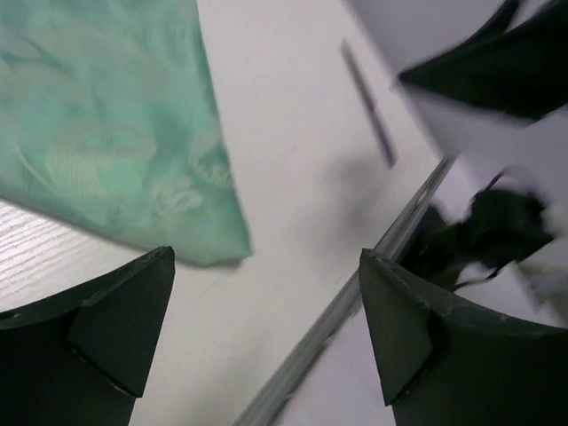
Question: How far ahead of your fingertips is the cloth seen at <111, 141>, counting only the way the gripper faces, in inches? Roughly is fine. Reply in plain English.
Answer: Along the gripper's pointing direction, the cloth seen at <111, 141> lies ahead of the fingertips by 5 inches.

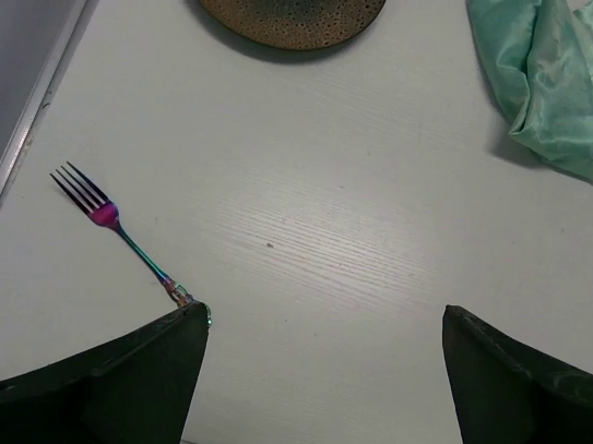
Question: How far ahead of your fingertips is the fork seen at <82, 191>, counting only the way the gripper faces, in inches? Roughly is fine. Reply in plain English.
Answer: Along the gripper's pointing direction, the fork seen at <82, 191> lies ahead of the fingertips by 9 inches.

